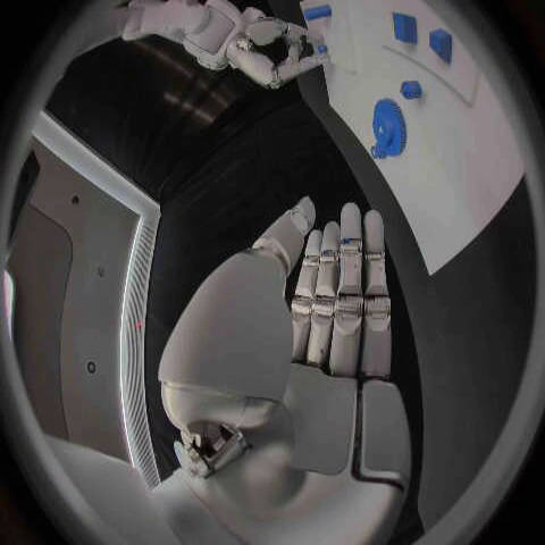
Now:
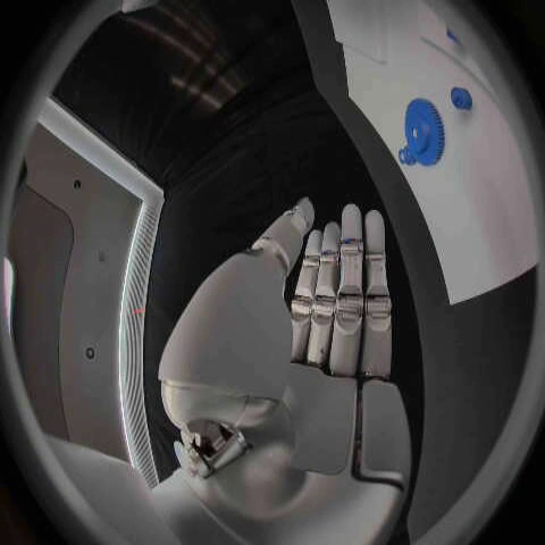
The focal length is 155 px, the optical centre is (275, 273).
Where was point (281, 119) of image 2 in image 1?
[271, 129]
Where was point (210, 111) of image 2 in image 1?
[203, 125]
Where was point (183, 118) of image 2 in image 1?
[178, 133]
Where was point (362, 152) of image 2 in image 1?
[345, 154]
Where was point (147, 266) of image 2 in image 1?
[145, 278]
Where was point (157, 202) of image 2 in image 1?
[154, 216]
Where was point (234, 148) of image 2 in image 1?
[228, 159]
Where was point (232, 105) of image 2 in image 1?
[224, 118]
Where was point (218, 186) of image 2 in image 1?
[214, 197]
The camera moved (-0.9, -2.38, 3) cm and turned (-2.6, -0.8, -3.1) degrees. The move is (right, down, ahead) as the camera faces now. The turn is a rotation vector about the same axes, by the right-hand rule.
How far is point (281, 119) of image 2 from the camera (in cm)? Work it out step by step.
Match in image 1: (271, 129)
Lens distortion: too large to triangulate
Depth: about 85.7 cm
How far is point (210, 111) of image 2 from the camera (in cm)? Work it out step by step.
Match in image 1: (203, 125)
Lens distortion: too large to triangulate
Depth: about 85.1 cm
